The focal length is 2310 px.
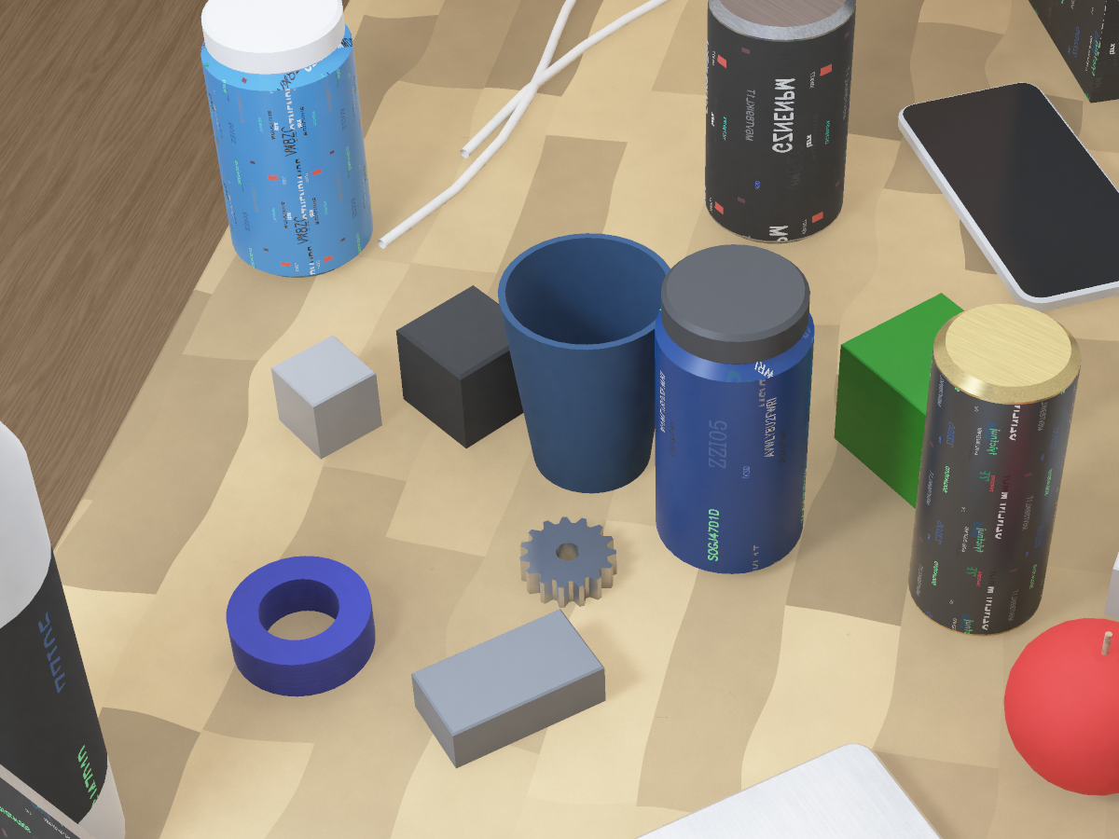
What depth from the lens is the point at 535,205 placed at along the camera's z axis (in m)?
1.12

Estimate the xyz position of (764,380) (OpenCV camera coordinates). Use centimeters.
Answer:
(7.6, -1.4, 85.9)

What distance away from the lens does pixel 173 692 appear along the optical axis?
2.962 ft

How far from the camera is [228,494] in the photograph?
98.1 cm

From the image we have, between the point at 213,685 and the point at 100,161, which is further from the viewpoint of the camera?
the point at 100,161

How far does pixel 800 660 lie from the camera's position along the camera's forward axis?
904mm

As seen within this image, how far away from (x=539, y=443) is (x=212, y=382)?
0.16 meters

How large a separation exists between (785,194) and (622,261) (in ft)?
0.46

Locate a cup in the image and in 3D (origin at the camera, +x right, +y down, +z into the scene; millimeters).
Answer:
[591, 384], at (13, -14, 919)

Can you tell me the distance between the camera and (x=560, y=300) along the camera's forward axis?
96.9cm

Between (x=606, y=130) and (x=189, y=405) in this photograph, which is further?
(x=606, y=130)

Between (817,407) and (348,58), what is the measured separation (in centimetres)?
25.8

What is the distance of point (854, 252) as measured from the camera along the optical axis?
3.554 ft

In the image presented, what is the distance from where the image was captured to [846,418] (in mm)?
977

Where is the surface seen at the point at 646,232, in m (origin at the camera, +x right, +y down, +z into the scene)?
(0.042, -0.089, 1.099)

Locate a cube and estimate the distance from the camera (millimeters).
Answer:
(326, 396), 975 millimeters

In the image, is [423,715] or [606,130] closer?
[423,715]

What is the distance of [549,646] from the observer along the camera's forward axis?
88.6 cm

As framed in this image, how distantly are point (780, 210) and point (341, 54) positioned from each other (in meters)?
0.21
